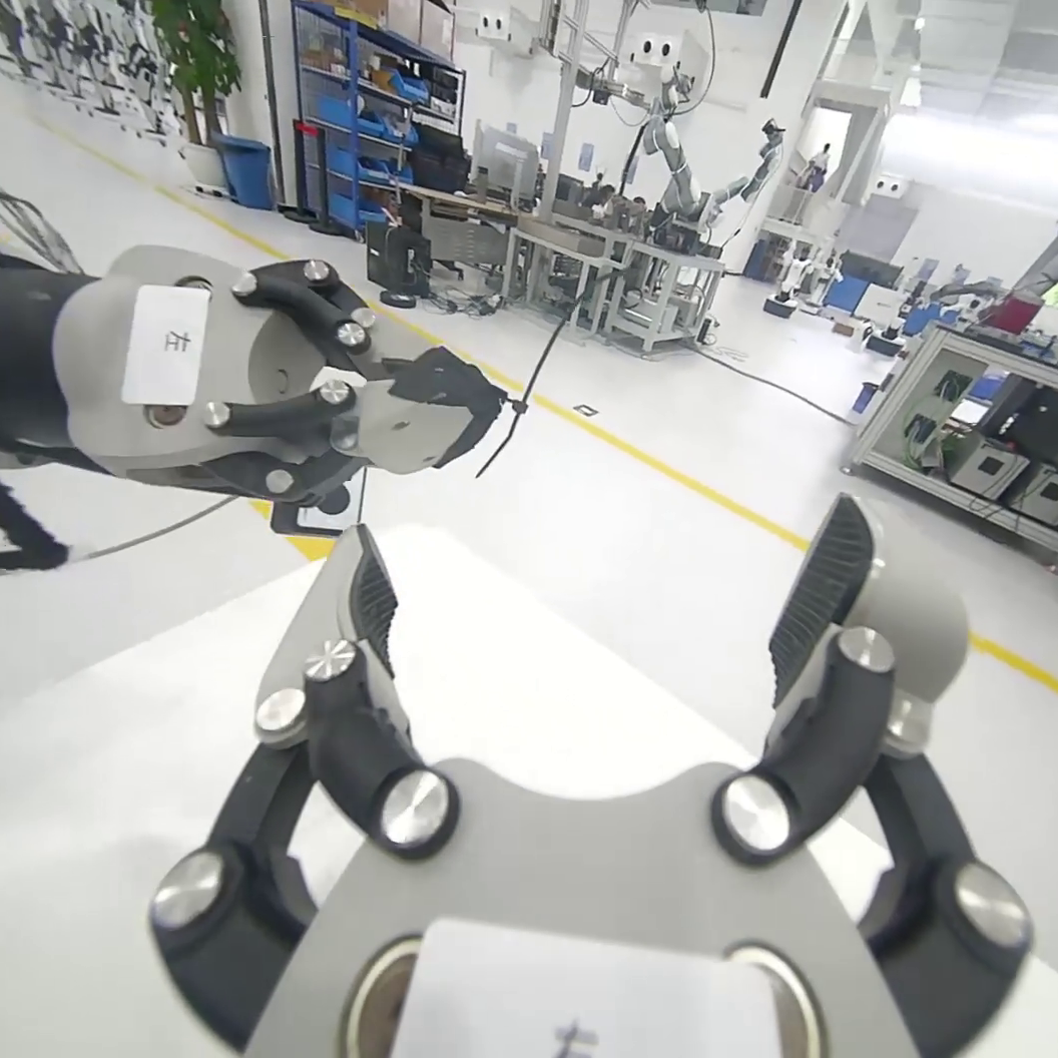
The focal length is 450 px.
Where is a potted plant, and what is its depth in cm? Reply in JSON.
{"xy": [196, 38], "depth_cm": 356.7}
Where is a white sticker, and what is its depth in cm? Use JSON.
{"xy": [170, 318], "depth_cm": 13.6}
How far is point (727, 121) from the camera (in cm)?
476.2
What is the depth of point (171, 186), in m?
3.988
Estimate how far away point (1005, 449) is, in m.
2.414
